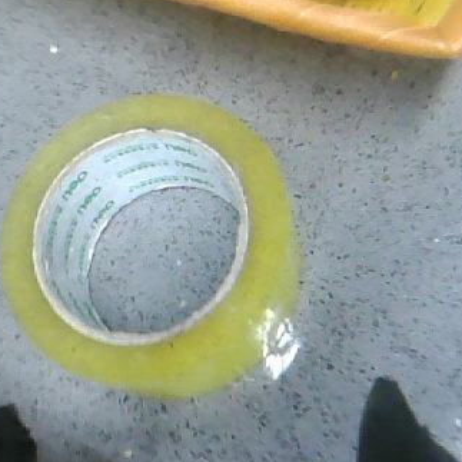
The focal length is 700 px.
The yellow tape roll at 138,146 — depth? No need to be exact. ~272 mm
For a 200 mm opening, is the yellow tape roll at 138,146 narrow enough? Write 1 for yes and 0 for no. 1
